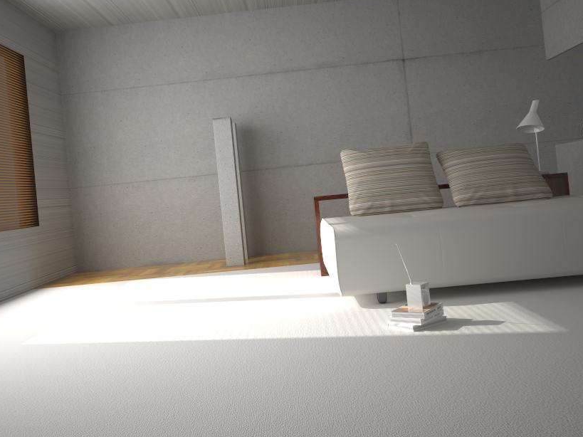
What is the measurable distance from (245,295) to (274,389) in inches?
95.8

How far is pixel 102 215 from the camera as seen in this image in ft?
26.5

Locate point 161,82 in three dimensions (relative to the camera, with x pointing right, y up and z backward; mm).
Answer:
(-1682, 1750, -7983)

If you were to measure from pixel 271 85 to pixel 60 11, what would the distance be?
269cm

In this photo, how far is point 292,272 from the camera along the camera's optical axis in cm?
615

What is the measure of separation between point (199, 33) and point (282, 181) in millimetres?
2181

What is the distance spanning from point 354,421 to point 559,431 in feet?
2.07

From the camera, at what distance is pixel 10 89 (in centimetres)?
700

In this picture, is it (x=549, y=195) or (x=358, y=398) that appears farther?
(x=549, y=195)

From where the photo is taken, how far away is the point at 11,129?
21.7 ft

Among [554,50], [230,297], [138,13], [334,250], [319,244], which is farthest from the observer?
[138,13]

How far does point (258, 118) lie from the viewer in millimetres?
8003

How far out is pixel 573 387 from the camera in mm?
2335

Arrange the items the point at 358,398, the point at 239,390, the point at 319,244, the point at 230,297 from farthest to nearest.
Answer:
1. the point at 319,244
2. the point at 230,297
3. the point at 239,390
4. the point at 358,398

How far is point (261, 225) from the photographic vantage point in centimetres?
807

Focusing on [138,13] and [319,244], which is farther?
[138,13]

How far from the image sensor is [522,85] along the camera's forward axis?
7992 millimetres

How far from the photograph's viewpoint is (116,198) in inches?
317

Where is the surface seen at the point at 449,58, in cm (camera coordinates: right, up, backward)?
(200, 203, -797)

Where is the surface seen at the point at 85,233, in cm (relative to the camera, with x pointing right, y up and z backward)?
(-267, -19, -808)

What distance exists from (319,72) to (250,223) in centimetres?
212

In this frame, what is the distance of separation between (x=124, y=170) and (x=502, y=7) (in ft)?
17.2
